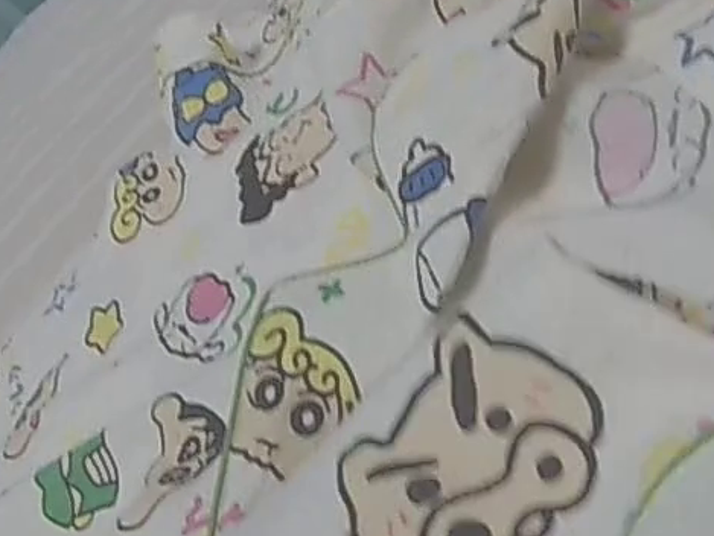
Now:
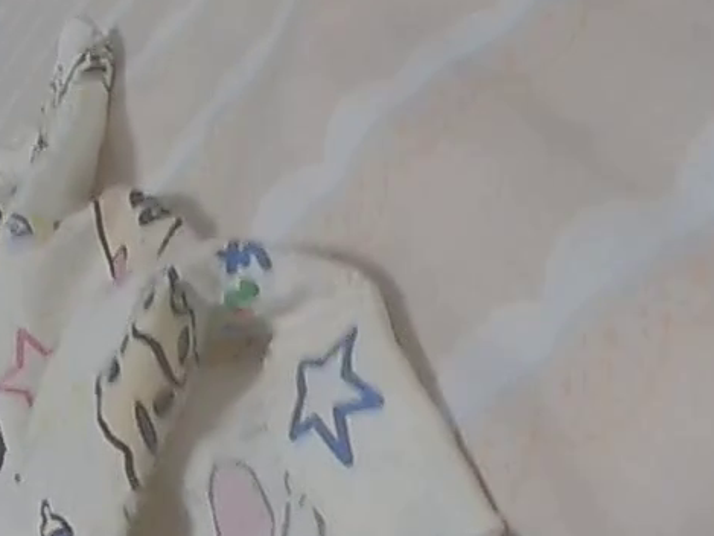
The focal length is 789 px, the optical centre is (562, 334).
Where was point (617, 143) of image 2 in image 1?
out of view
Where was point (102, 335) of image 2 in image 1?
[489, 21]
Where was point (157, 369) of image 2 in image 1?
[573, 13]
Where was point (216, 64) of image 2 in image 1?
out of view
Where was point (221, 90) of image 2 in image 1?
out of view
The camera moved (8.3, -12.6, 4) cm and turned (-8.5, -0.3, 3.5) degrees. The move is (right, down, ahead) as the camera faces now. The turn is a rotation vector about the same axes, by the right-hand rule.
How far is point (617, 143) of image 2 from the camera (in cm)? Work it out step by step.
In image 1: out of view, so can't triangulate
Depth ~ 14.4 cm
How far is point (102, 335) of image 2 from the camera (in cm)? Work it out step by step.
In image 1: (489, 21)
Lens distortion: too large to triangulate
Depth ~ 17.3 cm
